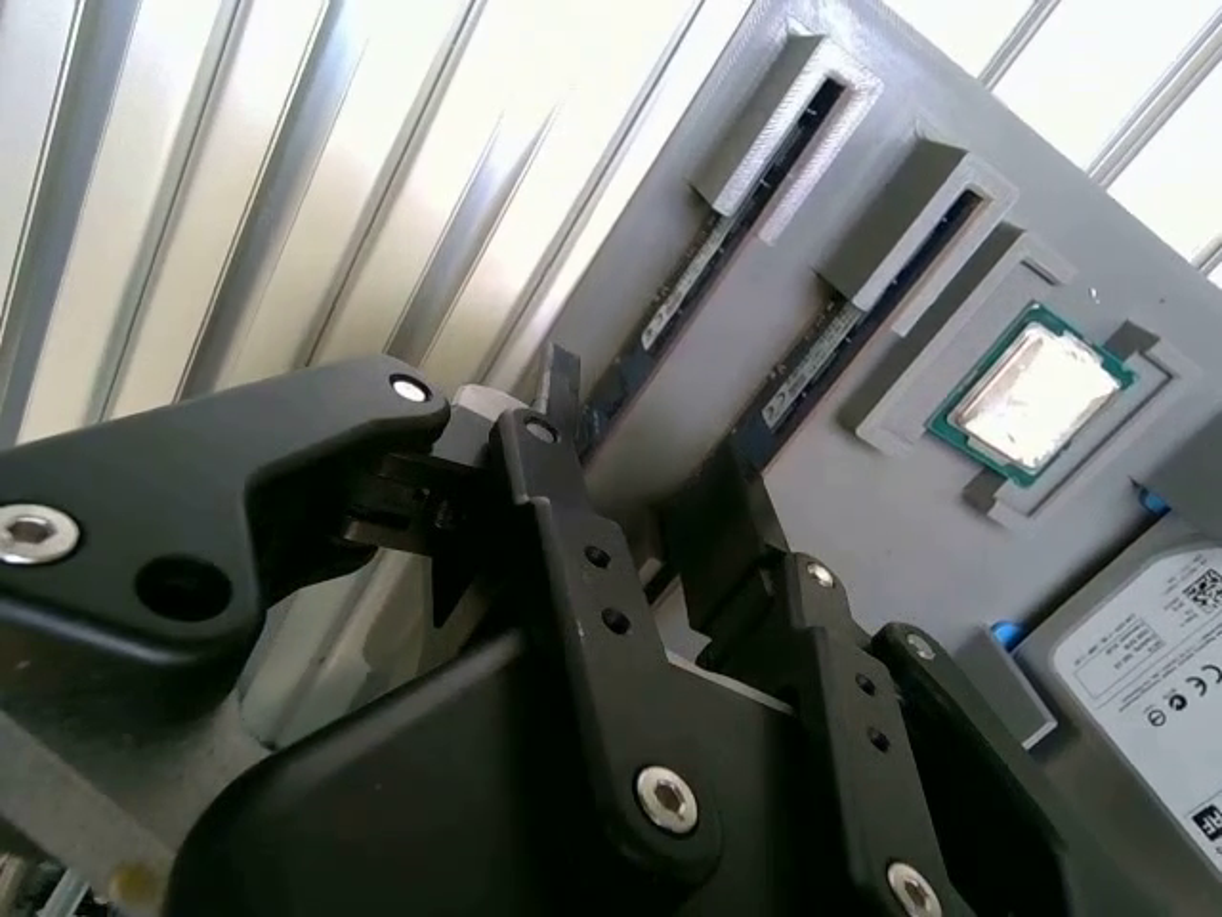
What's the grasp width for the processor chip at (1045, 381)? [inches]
1.4
